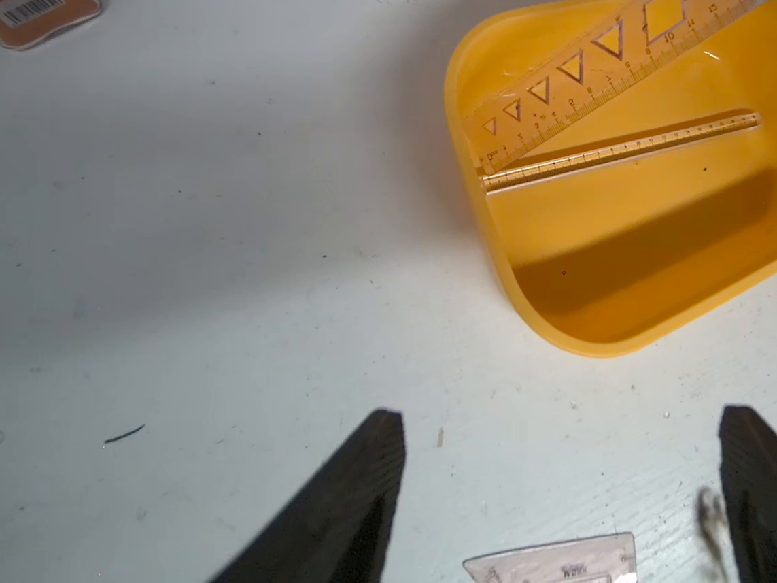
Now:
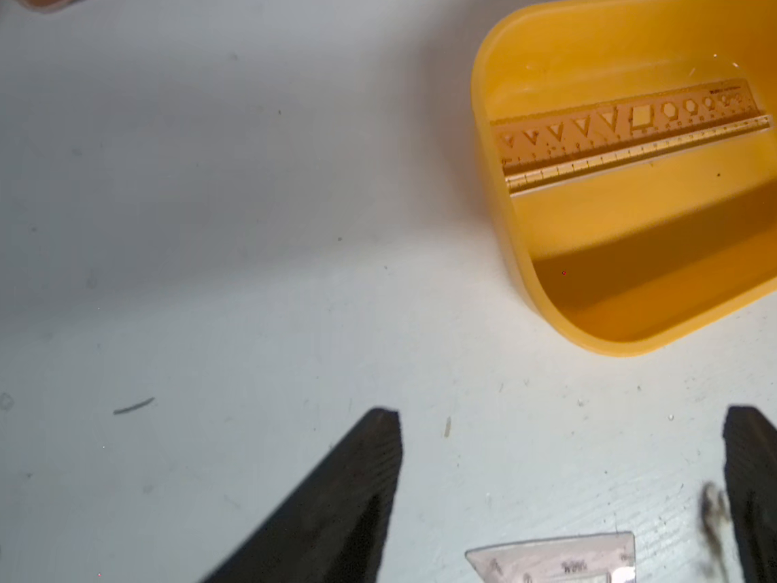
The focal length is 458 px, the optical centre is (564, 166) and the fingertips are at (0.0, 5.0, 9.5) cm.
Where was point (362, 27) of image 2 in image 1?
[337, 45]
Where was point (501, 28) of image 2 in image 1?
[474, 35]
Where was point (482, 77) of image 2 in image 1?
[455, 85]
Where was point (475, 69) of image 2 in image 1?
[448, 77]
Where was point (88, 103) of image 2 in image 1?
[69, 136]
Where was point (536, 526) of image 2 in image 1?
[534, 532]
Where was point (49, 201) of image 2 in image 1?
[34, 235]
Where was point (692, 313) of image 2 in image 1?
[681, 309]
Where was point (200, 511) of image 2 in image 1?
[193, 535]
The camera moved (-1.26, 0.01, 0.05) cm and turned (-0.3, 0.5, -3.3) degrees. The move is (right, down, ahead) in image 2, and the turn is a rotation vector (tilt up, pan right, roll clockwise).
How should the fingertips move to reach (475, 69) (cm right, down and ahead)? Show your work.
In image 1: (448, 77)
Lens distortion: small
Without the rotation = (448, 77) rotated by (0.3, -0.5, 3.3) degrees = (449, 68)
Parallax in x = 449 - 475 = -26 px
Pixels from centre = 449 - 564 = -115 px
Depth = (focal length * move right - pixels from centre * move ahead) / parallax = (458 * (-1.26) - (-115) * 0.05) / (-26) = (-577.08 - (-5.75)) / (-26) = -571.33 / (-26) = 22.0 cm
Right of the camera: about -4.3 cm
Down from the camera: about -4.4 cm
Offset = (right, down, depth) - fingertips = (-4.3, -4.4, 22.0) - (0.0, 5.0, 9.5) = (-4.3, -9.4, 12.5) cm
Between the fingers? no
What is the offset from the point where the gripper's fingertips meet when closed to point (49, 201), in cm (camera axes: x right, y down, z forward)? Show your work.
In image 1: (34, 235)
Lens distortion: small
Without the rotation = (34, 235) rotated by (0.3, -0.5, 3.3) degrees = (22, 202)
Parallax in x = 22 - 49 = -27 px
Pixels from centre = 22 - 564 = -542 px
Depth = (focal length * move right - pixels from centre * move ahead) / parallax = (458 * (-1.26) - (-542) * 0.05) / (-27) = (-577.08 - (-27.1)) / (-27) = -549.98 / (-27) = 20.4 cm
Right of the camera = (x - centre x) * depth / focal length = (49 - 564) * 20.4 / 458 = -22.9 cm
Down from the camera = (y - centre y) * depth / focal length = (201 - 166) * 20.4 / 458 = 1.6 cm
Offset = (right, down, depth) - fingertips = (-22.9, 1.6, 20.4) - (0.0, 5.0, 9.5) = (-22.9, -3.4, 10.9) cm
Between the fingers? no
